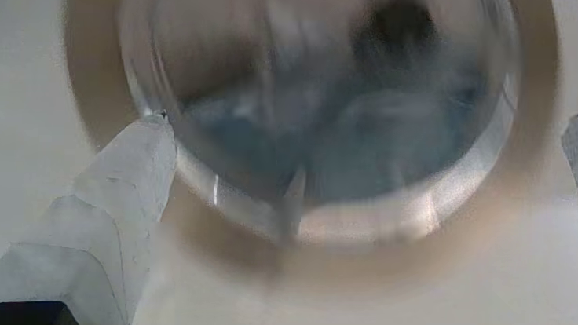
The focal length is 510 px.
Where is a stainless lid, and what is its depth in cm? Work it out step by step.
Position in the image: (320, 38)
Edges: (124, 56), (519, 56)
Size in pixels = 519 − 124 = 395 px
Physical size ≈ 25.3 cm
Depth = focal length × physical size ÷ size in pixels = 510 × 25.3 ÷ 395 = 32.7 cm
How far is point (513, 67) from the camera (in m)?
0.35
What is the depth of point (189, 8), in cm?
30.2
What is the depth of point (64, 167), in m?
0.27
